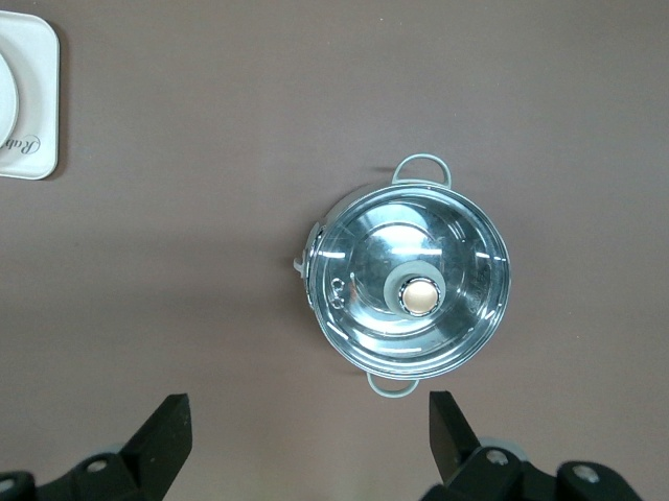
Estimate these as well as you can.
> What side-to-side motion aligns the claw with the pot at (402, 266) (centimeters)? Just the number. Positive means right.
+8.9
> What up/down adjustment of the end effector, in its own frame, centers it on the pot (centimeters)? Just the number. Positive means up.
+0.8
